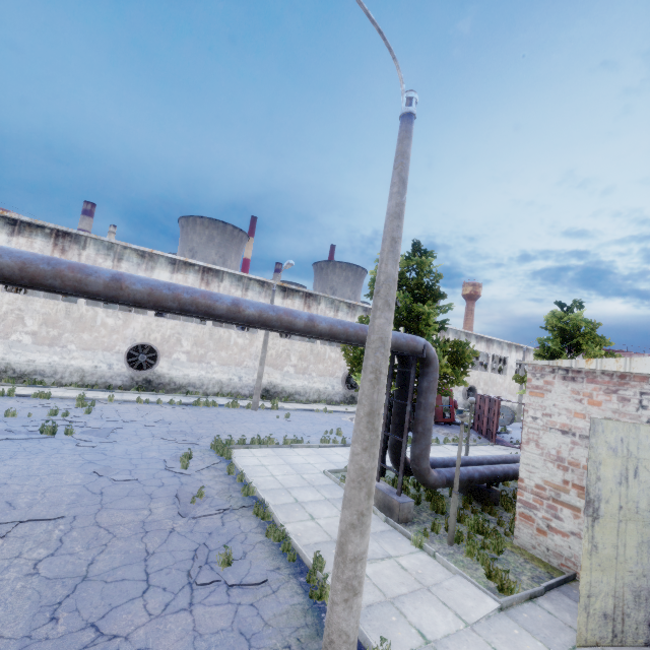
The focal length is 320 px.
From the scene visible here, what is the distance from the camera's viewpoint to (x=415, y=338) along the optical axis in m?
9.77

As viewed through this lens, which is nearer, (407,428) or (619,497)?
(619,497)

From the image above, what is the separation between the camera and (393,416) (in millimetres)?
10961

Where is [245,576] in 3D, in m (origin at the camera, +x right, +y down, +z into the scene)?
(-1.50, 4.73, 6.11)

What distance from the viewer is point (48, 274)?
5.47 m

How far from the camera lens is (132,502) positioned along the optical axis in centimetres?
827

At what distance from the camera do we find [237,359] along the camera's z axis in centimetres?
2642

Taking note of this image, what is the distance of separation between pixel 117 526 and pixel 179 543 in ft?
5.02

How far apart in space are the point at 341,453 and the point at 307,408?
1042 centimetres

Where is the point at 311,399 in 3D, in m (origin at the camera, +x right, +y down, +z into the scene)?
(-1.26, 6.84, 29.77)

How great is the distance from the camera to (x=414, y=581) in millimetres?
6789

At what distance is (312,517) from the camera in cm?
884

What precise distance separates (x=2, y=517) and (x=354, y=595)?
7555 millimetres

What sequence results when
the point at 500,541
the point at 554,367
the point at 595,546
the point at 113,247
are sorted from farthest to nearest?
the point at 113,247 > the point at 554,367 > the point at 500,541 > the point at 595,546

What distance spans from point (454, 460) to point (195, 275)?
21422 millimetres

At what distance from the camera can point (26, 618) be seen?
4.71 meters

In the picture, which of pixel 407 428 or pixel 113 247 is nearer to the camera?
pixel 407 428

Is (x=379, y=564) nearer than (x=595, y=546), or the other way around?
(x=595, y=546)

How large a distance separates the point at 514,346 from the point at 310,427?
1503 inches

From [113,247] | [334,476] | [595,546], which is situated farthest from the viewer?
[113,247]

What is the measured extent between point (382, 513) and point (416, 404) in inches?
129

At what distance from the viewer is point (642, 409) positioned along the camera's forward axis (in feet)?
23.8

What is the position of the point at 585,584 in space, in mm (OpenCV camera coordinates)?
(4499, 4482, 5613)
